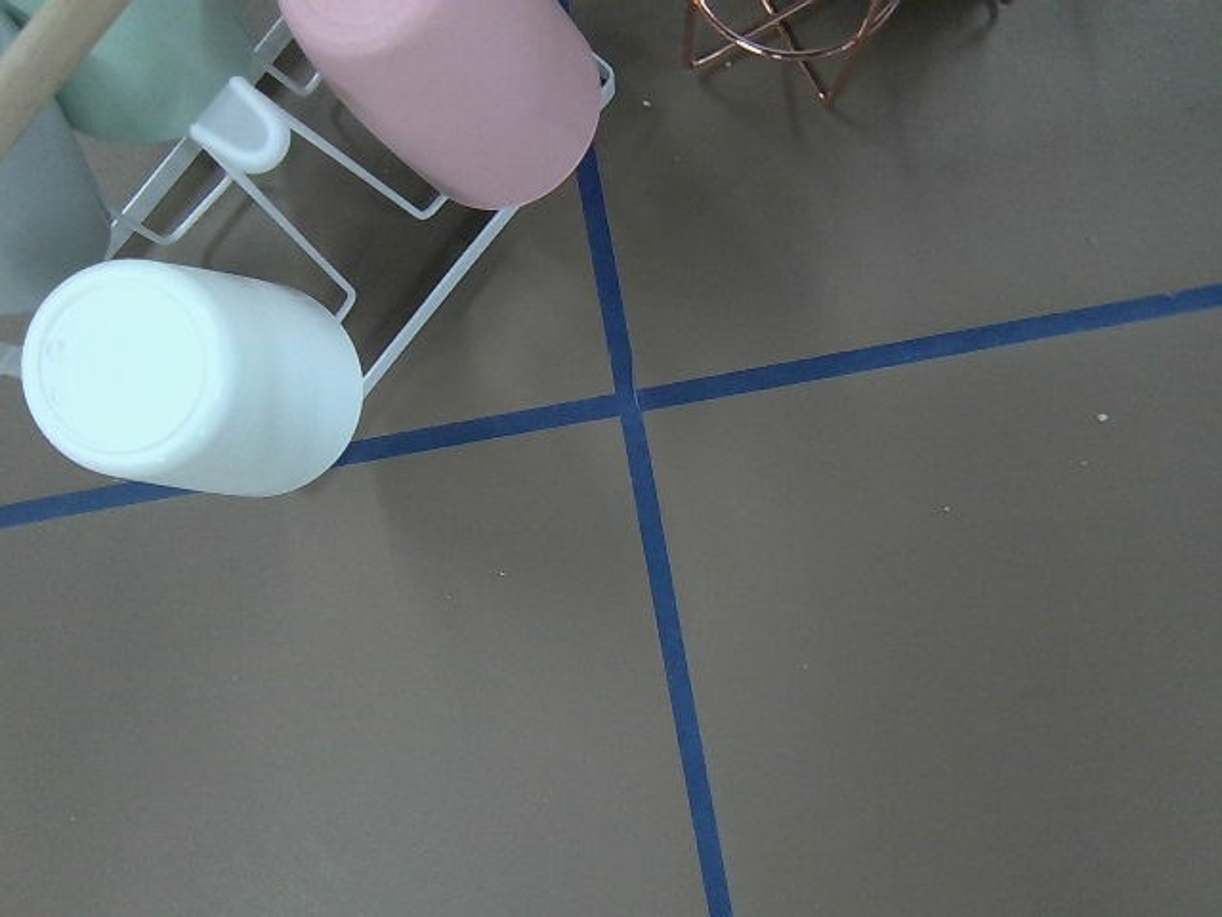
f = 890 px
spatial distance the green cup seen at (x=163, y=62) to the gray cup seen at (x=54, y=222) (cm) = 6.4
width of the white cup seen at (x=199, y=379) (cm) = 6.0
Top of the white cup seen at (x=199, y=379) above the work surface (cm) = 15.9
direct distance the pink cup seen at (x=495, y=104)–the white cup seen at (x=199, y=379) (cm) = 11.9
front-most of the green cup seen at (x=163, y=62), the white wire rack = white wire rack
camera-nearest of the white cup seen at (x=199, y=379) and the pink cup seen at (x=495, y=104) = white cup
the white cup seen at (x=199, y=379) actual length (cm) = 9.7
